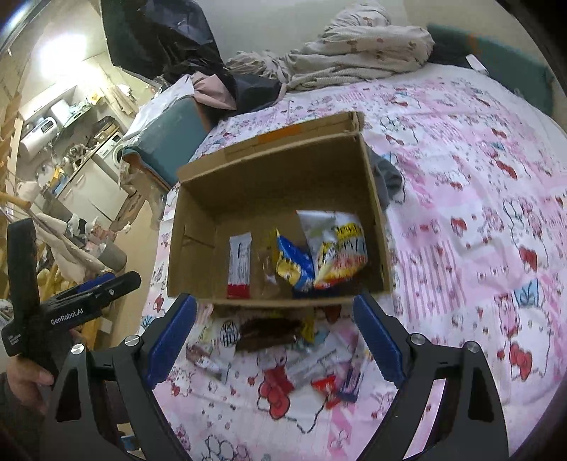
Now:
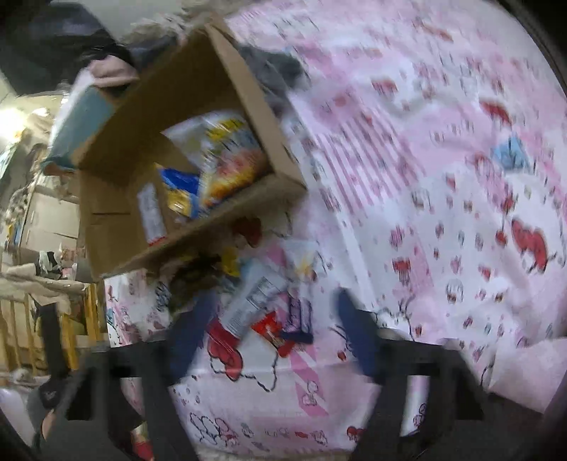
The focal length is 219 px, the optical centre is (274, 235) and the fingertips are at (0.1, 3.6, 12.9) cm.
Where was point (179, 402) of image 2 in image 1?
[203, 423]
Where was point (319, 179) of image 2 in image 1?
[395, 287]
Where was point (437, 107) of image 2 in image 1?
[489, 250]
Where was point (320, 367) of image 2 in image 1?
[355, 421]
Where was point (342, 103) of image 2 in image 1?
[425, 230]
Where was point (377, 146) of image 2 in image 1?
[440, 274]
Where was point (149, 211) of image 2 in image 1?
[239, 257]
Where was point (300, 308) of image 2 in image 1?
[358, 378]
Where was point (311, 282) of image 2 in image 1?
[369, 361]
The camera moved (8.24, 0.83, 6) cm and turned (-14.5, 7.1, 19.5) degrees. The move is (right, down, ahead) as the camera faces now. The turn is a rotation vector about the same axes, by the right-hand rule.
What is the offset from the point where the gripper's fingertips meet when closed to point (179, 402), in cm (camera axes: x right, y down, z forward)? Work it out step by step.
Match in image 1: (203, 423)
Lens distortion: too large to triangulate
Estimated depth: about 21.0 cm
Right of the camera: about -12.8 cm
Down from the camera: about 22.5 cm
Offset = (right, down, depth) - fingertips = (-12.8, 22.5, 21.0) - (0.1, 3.6, 12.9) = (-12.9, 18.9, 8.1) cm
Between the fingers? no
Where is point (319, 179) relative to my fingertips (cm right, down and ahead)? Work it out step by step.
Match in image 1: (395, 287)
Lens distortion: too large to triangulate
Estimated depth: about 20.7 cm
Right of the camera: about 4.5 cm
Down from the camera: about -5.6 cm
Offset = (right, down, depth) - fingertips = (4.5, -5.6, 20.7) - (0.1, 3.6, 12.9) = (4.4, -9.2, 7.8) cm
Between the fingers? no
